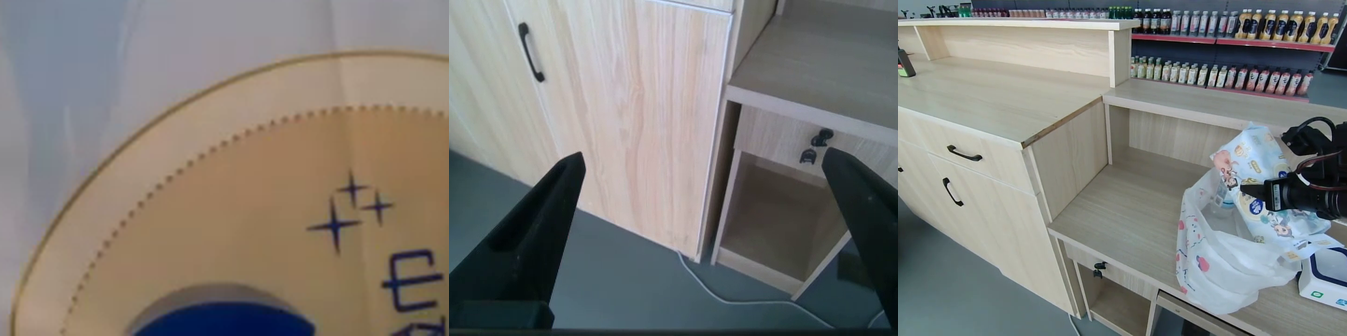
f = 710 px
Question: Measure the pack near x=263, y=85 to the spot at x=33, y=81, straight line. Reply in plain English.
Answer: Roughly 0.8 inches in a straight line.

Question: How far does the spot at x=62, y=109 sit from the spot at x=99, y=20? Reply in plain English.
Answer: Estimated: 0.3 inches.

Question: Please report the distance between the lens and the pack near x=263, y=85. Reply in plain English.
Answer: I'd estimate 2.4 inches.

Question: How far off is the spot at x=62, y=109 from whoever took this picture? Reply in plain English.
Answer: That's 2.4 inches.

